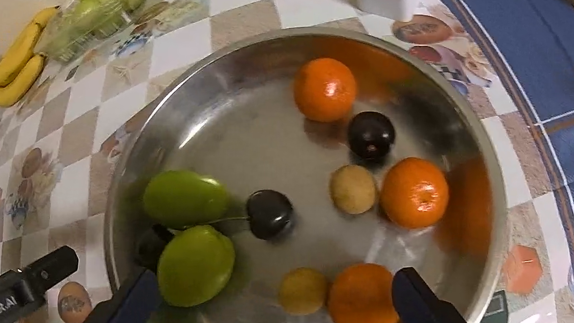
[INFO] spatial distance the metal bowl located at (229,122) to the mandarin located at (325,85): 0.078 m
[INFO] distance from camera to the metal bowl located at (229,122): 0.205 m
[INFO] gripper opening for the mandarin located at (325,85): 0.037 m
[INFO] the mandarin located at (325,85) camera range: 0.157 m
